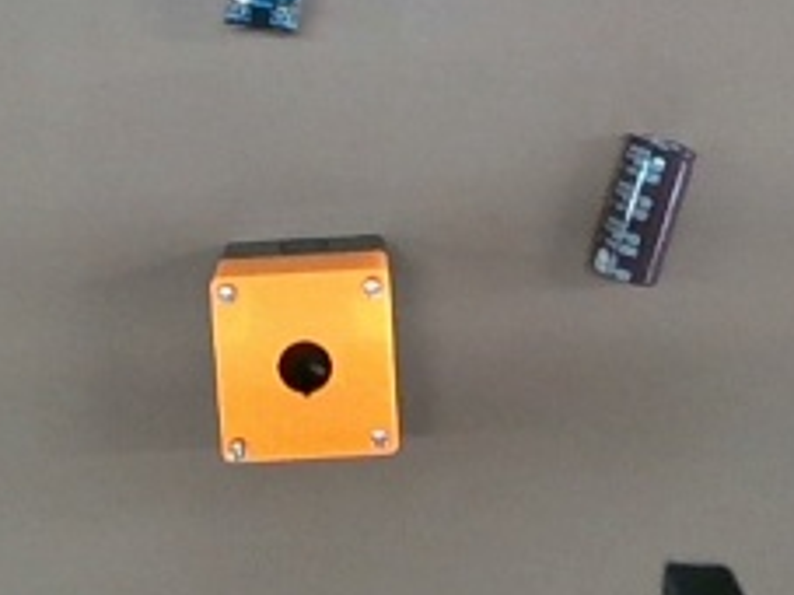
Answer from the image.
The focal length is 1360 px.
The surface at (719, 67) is 0 mm above the table.
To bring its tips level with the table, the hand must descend 435 mm.
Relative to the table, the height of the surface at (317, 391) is 62 mm.
